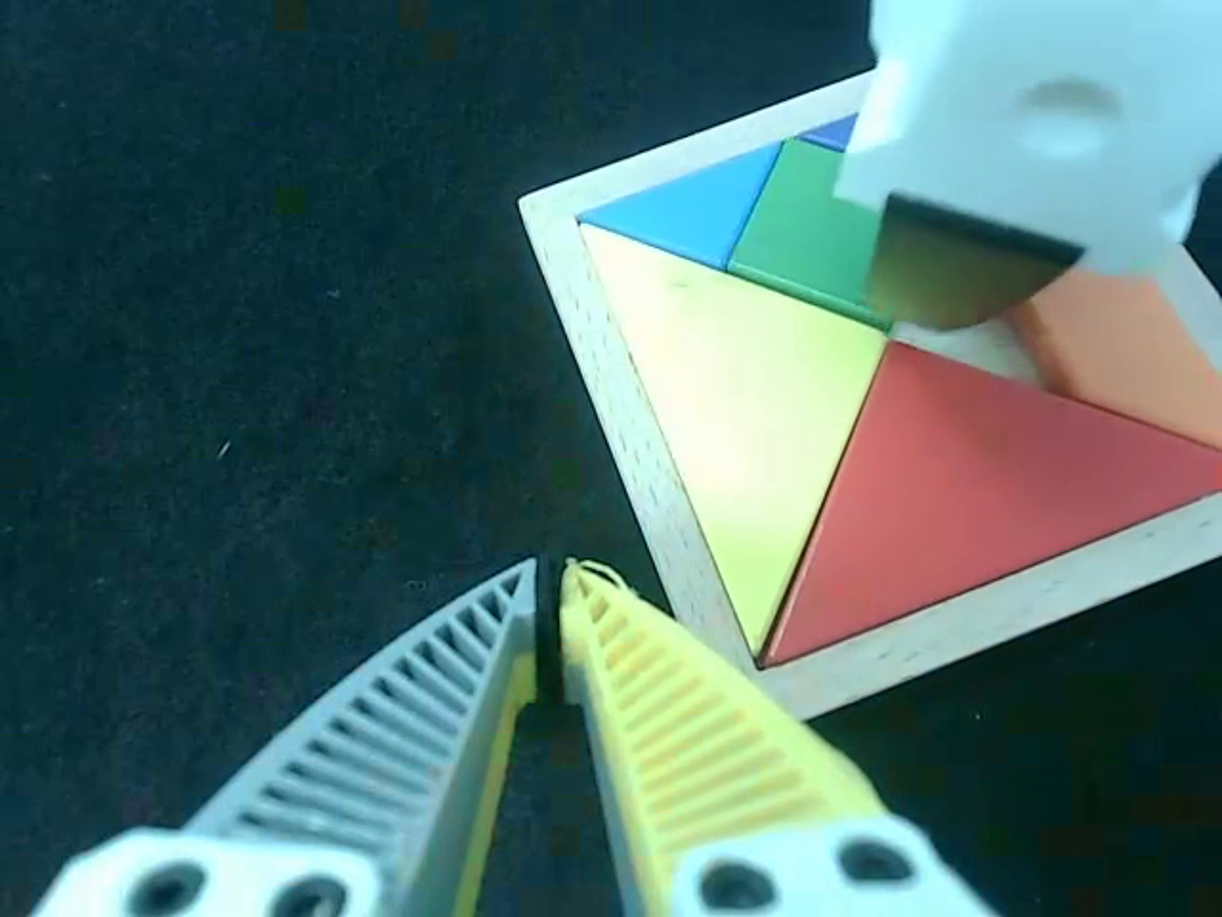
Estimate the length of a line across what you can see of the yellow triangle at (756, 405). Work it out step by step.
True size ≈ 4.8 cm
Endpoints: (666, 443), (883, 353)
Size in the image = √((883 − 666)² + (443 − 353)²) = 235 px
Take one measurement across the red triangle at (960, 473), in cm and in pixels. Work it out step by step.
True size ≈ 4.8 cm
Endpoints: (912, 348), (1001, 578)
Size in the image = √((1001 − 912)² + (578 − 348)²) = 247 px
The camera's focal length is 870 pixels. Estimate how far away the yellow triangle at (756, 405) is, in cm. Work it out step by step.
Depth = focal length × true size / size in the image = 870 × 4.8 / 235 = 17.8 cm
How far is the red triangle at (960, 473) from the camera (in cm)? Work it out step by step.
Depth = focal length × true size / size in the image = 870 × 4.8 / 247 = 16.9 cm
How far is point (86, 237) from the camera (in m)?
0.20
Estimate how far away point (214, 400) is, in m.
0.18
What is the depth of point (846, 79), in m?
0.20
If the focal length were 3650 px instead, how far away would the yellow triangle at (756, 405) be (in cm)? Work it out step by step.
Depth = focal length × true size / size in the image = 3650 × 4.8 / 235 = 74.6 cm
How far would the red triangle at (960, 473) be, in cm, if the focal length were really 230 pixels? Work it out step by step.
Depth = focal length × true size / size in the image = 230 × 4.8 / 247 = 4.5 cm
